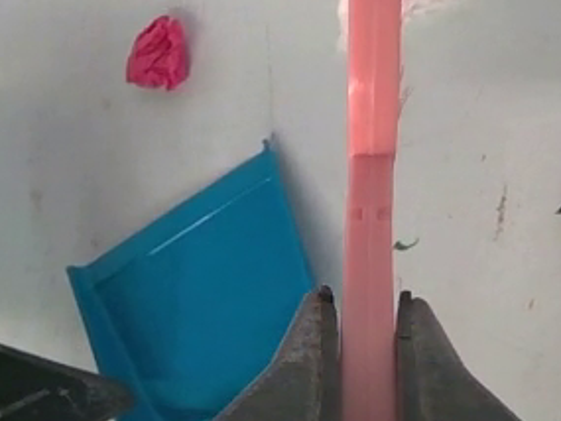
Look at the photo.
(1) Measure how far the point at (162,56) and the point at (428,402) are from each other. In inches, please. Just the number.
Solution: 14.8
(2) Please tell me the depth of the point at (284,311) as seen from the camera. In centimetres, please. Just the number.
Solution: 39.7
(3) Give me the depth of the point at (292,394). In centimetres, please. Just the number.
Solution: 9.9
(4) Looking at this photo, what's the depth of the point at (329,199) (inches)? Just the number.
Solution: 15.5
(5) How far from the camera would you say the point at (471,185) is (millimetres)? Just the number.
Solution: 355
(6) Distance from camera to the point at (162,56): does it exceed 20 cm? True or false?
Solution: true
